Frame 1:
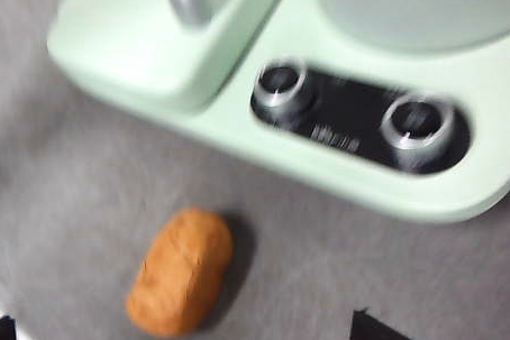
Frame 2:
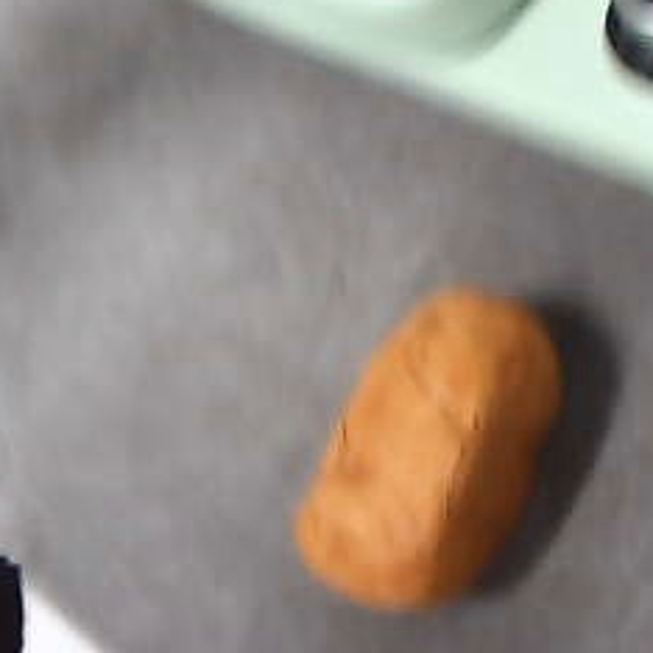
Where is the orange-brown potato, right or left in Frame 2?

Right

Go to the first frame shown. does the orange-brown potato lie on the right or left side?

Left

